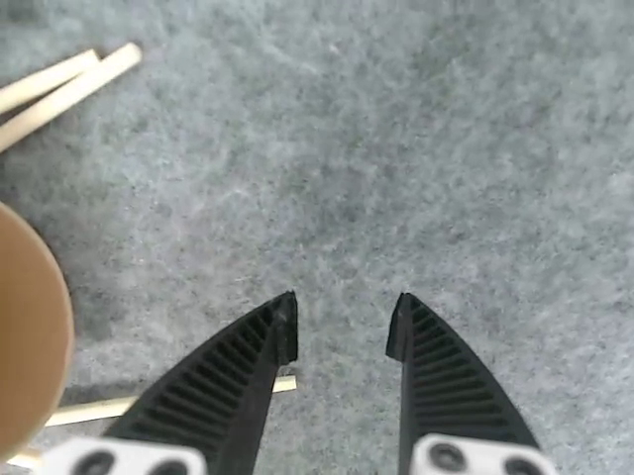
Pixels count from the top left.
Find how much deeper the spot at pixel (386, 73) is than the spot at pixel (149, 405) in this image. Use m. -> Taking the spot at pixel (149, 405) as the reference, the spot at pixel (386, 73) is farther away by 0.045 meters.
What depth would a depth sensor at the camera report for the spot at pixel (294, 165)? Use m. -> The spot at pixel (294, 165) sits 0.139 meters from the camera.
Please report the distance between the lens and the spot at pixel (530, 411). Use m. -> The distance between the camera and the spot at pixel (530, 411) comes out to 0.160 meters.
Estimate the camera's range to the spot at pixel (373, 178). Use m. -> The spot at pixel (373, 178) has a depth from the camera of 0.139 meters.
